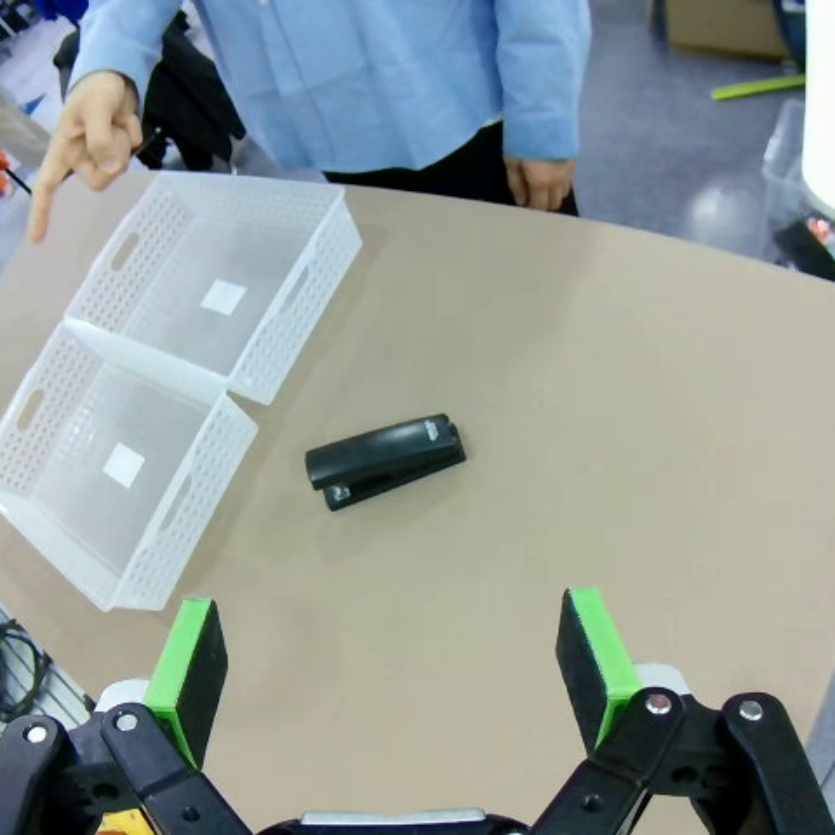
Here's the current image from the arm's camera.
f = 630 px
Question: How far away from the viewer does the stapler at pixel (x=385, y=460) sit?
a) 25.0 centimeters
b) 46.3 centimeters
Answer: b

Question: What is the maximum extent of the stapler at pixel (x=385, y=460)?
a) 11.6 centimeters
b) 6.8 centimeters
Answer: a

